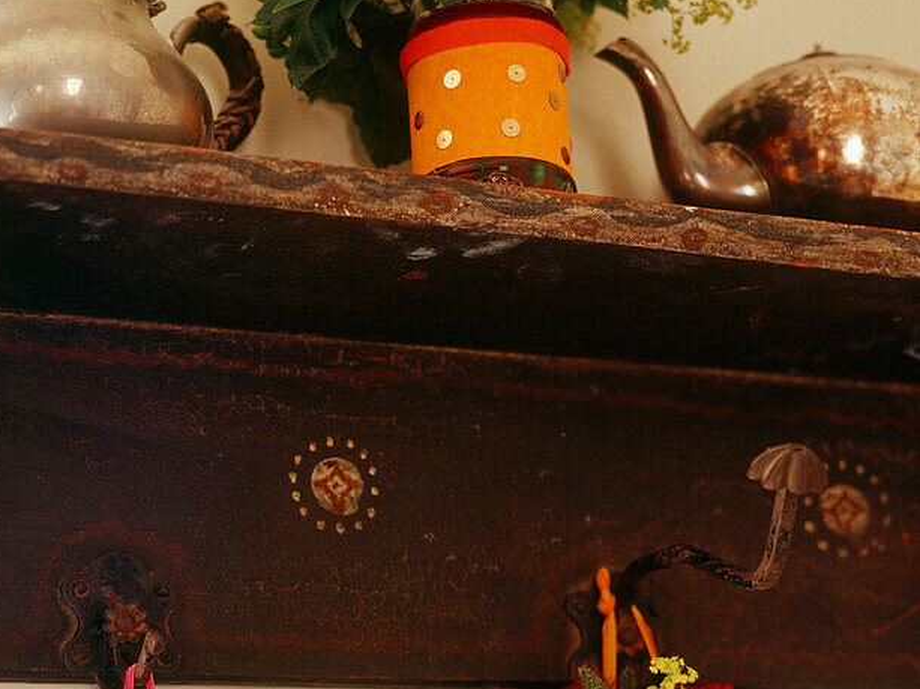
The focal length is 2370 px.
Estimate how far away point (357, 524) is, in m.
1.280
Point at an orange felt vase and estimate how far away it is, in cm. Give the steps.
Position in the image: (490, 95)
Edge pixels: (452, 8), (529, 185)
Size in pixels = sqrt((529 - 452)^2 + (185 - 8)^2) = 193 px
Real size: about 9.7 cm
Depth = focal length * real size / size in pixels = 2370 * 9.7 / 193 = 119.1 cm
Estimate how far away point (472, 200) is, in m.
1.120
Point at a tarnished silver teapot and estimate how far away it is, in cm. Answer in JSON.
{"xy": [53, 27], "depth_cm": 113.0}
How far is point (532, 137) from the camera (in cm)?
118.5
